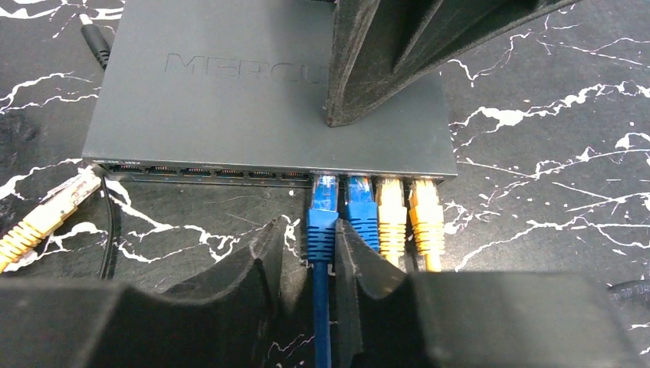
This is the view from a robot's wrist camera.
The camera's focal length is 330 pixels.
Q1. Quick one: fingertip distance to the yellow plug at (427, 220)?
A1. approximately 5.4 cm

